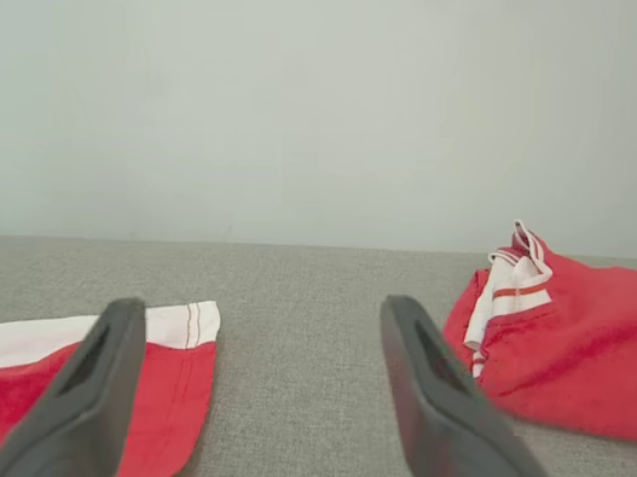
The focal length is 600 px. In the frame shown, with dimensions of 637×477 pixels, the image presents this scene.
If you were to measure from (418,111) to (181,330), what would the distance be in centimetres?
33.8

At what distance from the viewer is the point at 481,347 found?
303 millimetres

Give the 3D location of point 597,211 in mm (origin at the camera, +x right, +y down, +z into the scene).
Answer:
(267, -25, 591)

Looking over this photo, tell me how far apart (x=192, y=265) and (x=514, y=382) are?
229 mm

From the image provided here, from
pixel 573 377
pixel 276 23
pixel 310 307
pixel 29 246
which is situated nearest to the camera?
pixel 573 377

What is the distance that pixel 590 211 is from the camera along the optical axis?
591mm

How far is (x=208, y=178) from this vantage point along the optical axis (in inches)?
23.41

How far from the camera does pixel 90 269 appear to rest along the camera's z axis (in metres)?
0.40

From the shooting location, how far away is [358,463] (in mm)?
256

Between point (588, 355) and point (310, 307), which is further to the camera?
point (310, 307)

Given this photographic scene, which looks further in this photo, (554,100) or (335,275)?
(554,100)

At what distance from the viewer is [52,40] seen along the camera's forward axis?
1.772 ft

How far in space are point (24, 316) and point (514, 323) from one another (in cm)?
27.7

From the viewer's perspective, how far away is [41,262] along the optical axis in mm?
414

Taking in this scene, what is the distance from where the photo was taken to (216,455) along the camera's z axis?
255 mm

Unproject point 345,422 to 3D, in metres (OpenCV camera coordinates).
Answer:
(0.012, 0.085, 0.276)

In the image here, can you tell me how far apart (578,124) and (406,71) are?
163 millimetres

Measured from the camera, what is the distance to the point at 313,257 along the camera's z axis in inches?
17.10

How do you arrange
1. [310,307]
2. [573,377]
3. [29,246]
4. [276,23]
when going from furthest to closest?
[276,23], [29,246], [310,307], [573,377]

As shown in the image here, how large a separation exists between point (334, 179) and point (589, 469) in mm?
377

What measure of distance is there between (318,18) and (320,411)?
1.190 feet

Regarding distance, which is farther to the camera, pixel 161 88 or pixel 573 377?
pixel 161 88

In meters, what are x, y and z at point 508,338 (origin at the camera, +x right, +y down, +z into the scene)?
(0.092, 0.049, 0.297)
